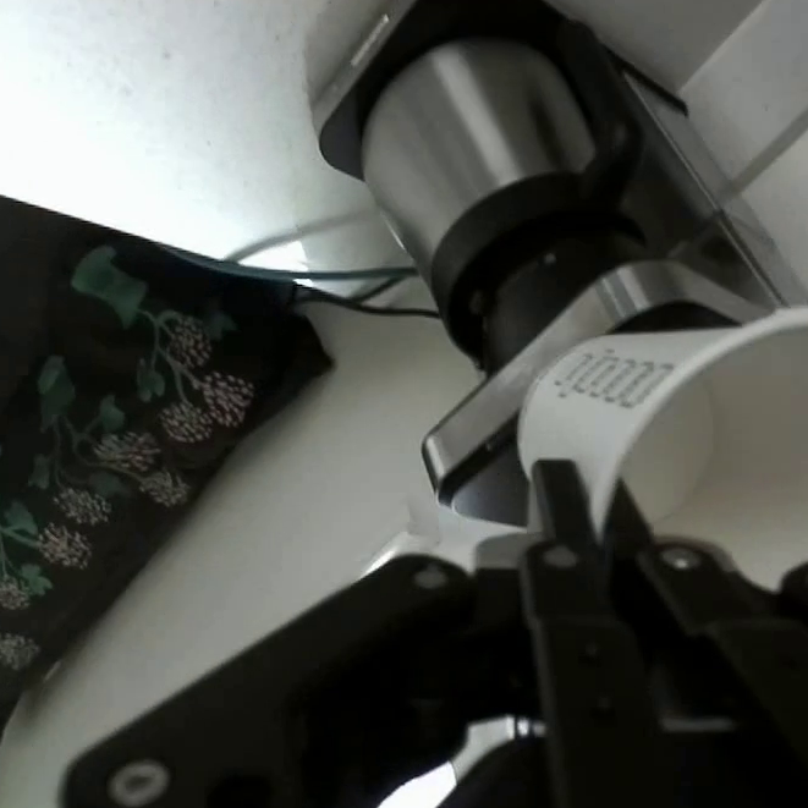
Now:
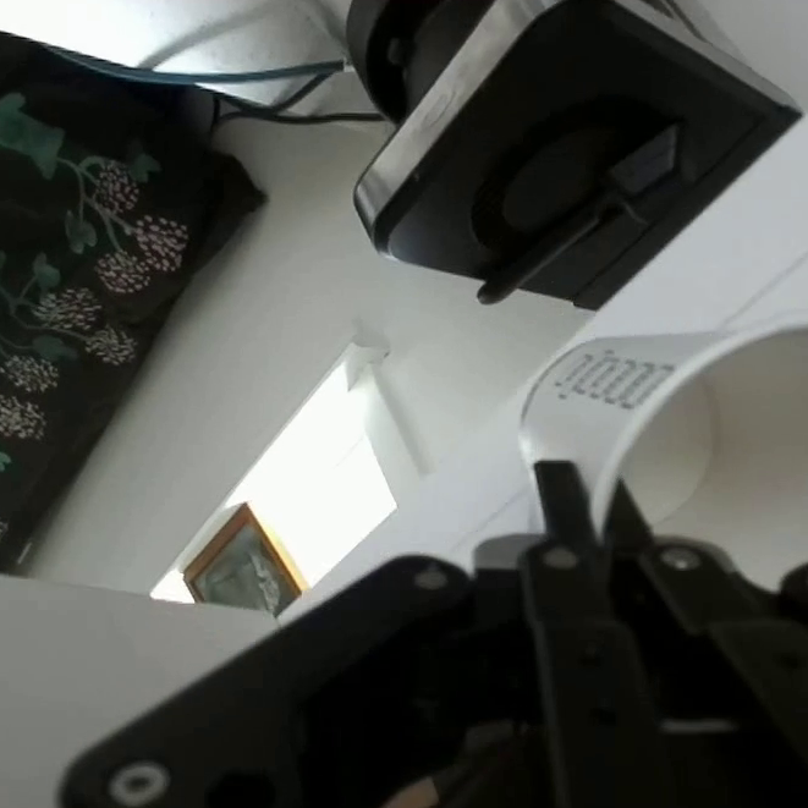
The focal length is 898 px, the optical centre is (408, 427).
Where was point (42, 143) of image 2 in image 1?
[125, 294]
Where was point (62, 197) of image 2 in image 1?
[138, 345]
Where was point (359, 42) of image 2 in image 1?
[444, 280]
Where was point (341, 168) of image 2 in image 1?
[410, 348]
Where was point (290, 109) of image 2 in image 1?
[366, 301]
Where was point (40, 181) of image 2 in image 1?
[119, 329]
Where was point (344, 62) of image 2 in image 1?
[418, 271]
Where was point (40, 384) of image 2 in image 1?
[91, 517]
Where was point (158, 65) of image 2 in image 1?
[243, 258]
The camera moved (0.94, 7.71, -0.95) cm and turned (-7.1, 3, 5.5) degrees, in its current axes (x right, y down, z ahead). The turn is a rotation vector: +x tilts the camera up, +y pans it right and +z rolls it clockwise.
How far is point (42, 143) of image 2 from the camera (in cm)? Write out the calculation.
Same point in image 1: (125, 294)
Lens distortion: small
Without the rotation = (125, 294) rotated by (7.1, -3, -5.5) degrees = (47, 206)
Parallax in y = 206 − 143 = 63 px
Pixels from centre = 206 − 427 = -221 px
Depth = (focal length × move down − pixels from centre × move ahead) ÷ parallax = (898 × 7.71 − (-221) × (-0.95)) ÷ 63 = (6923.58 − 209.95) ÷ 63 = 6713.63 ÷ 63 = 106.6 cm
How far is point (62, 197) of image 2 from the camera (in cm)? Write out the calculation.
Same point in image 1: (138, 345)
Lens distortion: small
Without the rotation = (138, 345) rotated by (7.1, -3, -5.5) degrees = (68, 258)
Parallax in y = 258 − 197 = 61 px
Pixels from centre = 258 − 427 = -169 px
Depth = (focal length × move down − pixels from centre × move ahead) ÷ parallax = (898 × 7.71 − (-169) × (-0.95)) ÷ 61 = (6923.58 − 160.55) ÷ 61 = 6763.03 ÷ 61 = 110.9 cm
